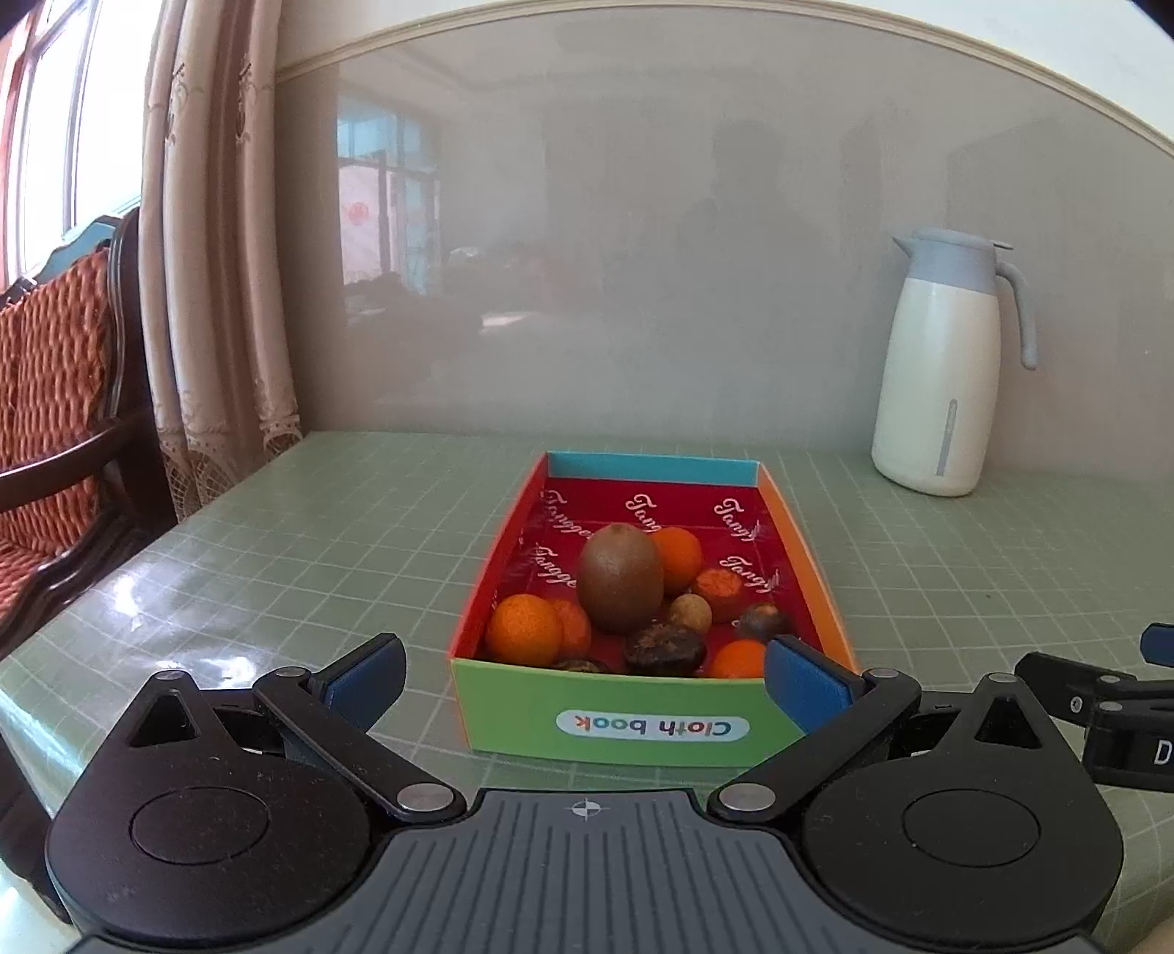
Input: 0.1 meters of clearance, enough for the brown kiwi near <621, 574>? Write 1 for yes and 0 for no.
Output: 1
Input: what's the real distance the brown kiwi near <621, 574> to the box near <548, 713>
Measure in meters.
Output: 0.095 meters.
